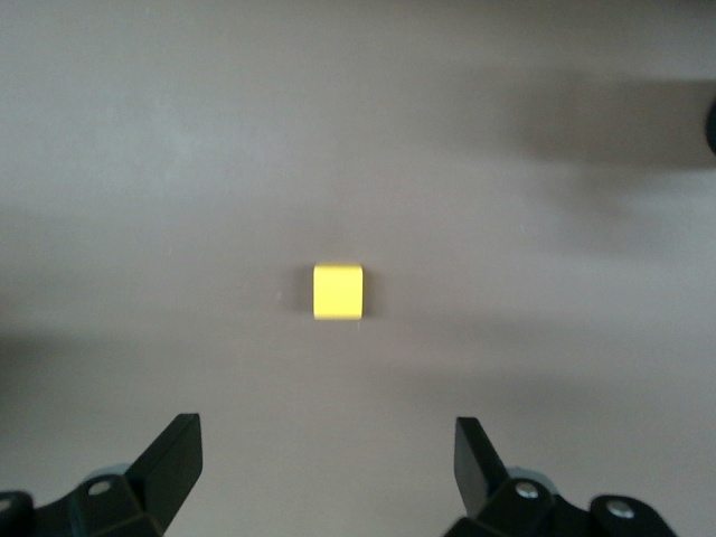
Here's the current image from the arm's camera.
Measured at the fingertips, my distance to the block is 28.4 cm.
